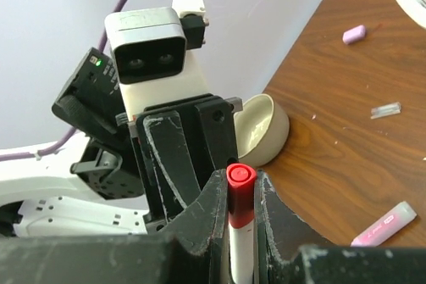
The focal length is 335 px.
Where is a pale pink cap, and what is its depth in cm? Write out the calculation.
Pixel: (355, 35)
Edge pixels: (342, 40), (366, 30)
Size in pixels = √((366 - 342)² + (40 - 30)²) = 26 px
Real size ≈ 4.5 cm
Depth = focal length · real size / size in pixels = 335 · 4.5 / 26 = 58.0 cm
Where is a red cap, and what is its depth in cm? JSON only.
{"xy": [240, 190], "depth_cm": 13.1}
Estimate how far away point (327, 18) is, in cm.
72.2
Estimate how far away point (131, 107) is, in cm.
21.9
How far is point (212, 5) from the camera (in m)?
0.722
